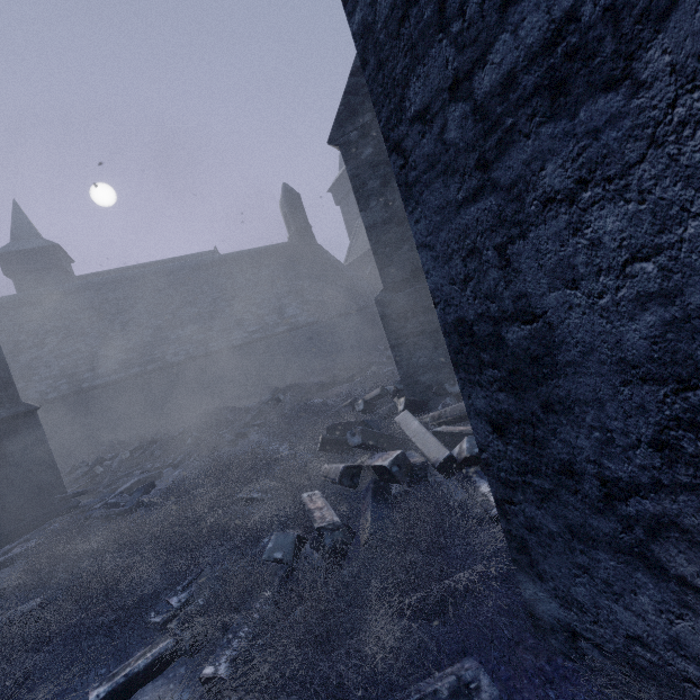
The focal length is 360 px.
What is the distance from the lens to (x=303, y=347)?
1904cm

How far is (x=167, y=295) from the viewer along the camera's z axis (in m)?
20.3

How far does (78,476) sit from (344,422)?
7.06 m

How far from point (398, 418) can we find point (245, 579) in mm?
2789

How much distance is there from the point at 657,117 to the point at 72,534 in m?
7.38

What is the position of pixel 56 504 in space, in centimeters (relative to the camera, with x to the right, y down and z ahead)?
(-563, 297, 696)

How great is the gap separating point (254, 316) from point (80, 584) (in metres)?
16.6

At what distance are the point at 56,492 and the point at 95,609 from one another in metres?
5.52

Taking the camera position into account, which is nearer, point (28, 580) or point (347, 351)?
point (28, 580)

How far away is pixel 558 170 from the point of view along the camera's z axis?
115 cm

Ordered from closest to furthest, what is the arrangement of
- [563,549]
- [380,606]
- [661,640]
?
[661,640]
[563,549]
[380,606]

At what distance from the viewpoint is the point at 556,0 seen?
1024mm

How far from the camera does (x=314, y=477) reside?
14.5 feet

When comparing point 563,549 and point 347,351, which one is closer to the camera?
point 563,549

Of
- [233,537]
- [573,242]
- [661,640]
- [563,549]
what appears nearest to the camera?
[573,242]

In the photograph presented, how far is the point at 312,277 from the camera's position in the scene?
73.6 ft

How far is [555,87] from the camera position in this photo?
3.58 ft

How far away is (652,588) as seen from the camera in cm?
130

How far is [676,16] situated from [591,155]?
31 cm

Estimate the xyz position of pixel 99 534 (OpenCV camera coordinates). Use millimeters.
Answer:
(-3357, 2470, 4856)

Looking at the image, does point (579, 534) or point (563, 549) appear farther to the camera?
point (563, 549)

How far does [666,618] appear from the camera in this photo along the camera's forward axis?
1.29 metres

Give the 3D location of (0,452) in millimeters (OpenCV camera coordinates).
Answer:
(-6285, 1853, 6539)
